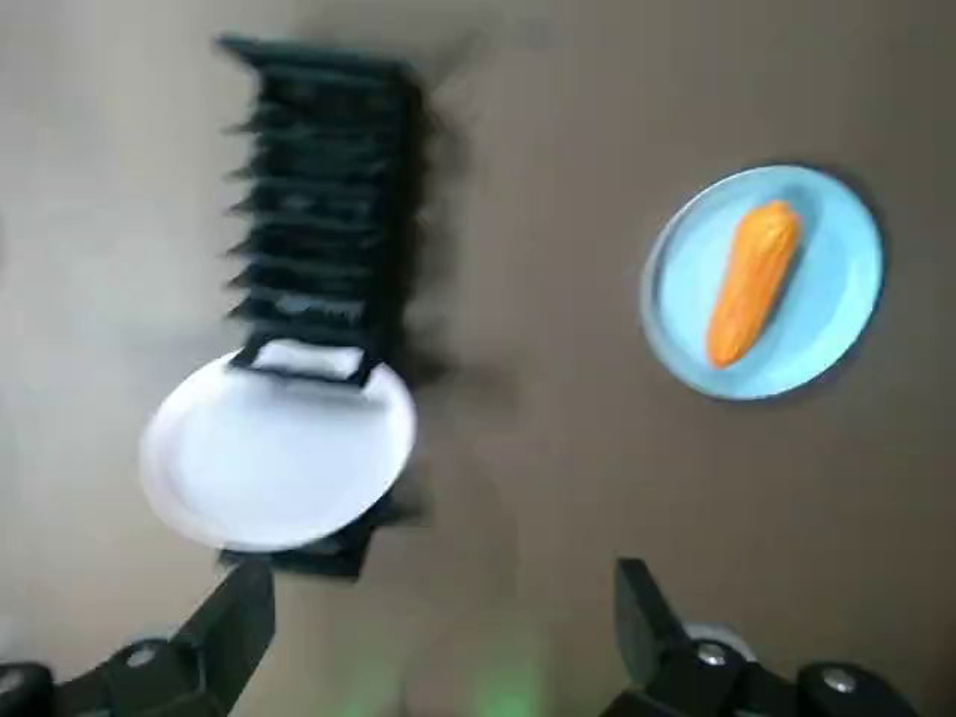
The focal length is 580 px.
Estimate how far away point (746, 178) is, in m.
0.444
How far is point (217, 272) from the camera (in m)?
0.486
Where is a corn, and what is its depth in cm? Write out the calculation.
Location: (753, 281)
Edges: (724, 367), (778, 202)
Span in the image = √((778 − 724)² + (367 − 202)²) = 174 px
Actual span ≈ 13.3 cm
Depth = focal length × actual span ÷ span in the image = 580 × 13.3 ÷ 174 = 44.3 cm
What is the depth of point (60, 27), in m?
0.430
